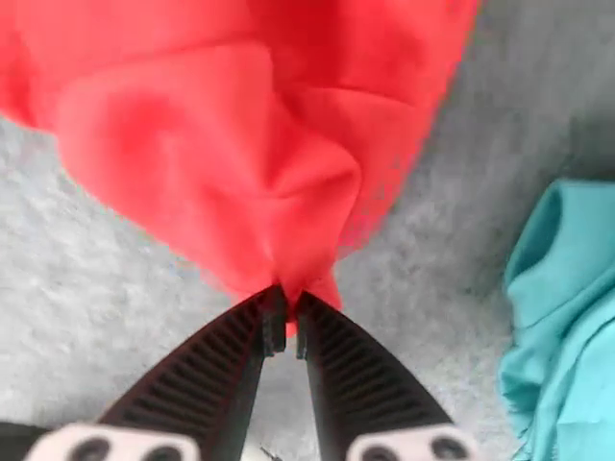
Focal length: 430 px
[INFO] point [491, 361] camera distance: 207 millimetres
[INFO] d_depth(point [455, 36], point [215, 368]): 29 millimetres
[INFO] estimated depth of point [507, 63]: 132 millimetres
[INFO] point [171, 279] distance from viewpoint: 198 millimetres
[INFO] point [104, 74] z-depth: 133 millimetres
